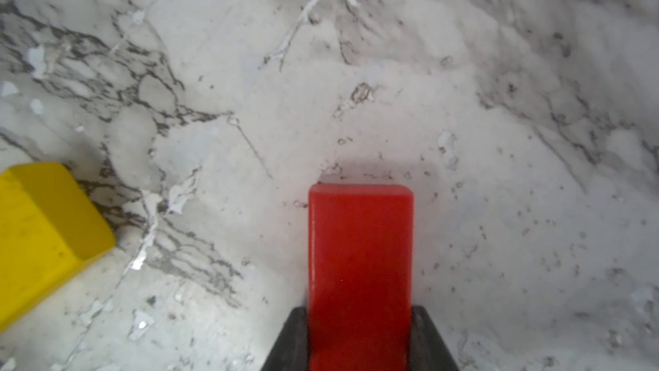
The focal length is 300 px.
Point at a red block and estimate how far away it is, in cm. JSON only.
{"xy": [361, 217], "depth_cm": 8.0}
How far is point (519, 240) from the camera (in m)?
0.100
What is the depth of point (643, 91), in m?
0.099
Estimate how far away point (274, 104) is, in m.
0.093
